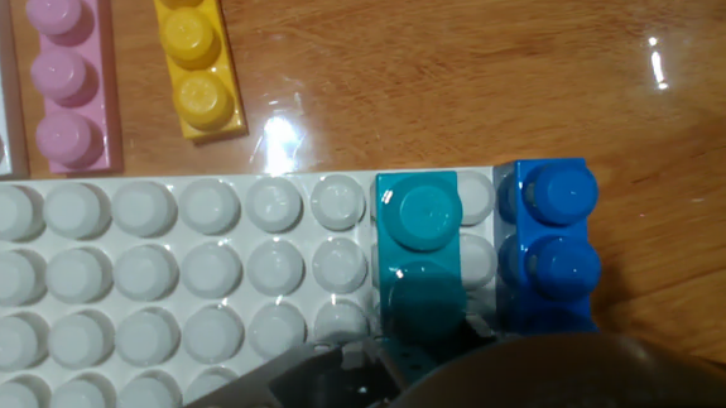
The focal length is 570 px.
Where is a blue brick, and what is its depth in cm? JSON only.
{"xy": [549, 269], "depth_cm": 24.0}
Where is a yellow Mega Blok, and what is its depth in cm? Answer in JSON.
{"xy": [207, 105], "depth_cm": 27.6}
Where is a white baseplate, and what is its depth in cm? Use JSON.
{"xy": [308, 234], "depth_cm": 28.6}
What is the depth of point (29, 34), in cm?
31.4
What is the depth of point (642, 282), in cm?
31.3
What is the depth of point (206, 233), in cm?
27.9
